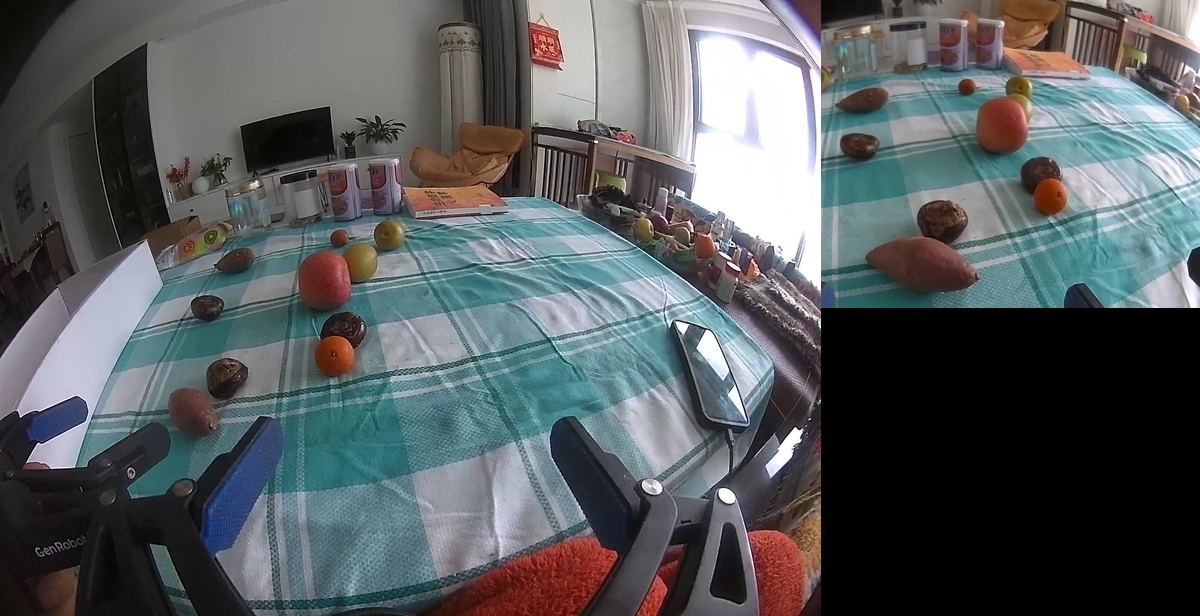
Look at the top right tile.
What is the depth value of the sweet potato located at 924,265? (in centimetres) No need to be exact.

17

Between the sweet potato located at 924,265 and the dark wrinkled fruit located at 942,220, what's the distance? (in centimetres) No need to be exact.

5

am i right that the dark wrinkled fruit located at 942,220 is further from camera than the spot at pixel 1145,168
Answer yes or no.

No

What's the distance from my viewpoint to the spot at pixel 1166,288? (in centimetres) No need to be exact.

22

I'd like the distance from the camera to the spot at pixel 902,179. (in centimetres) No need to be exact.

29

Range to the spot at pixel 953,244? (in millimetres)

225

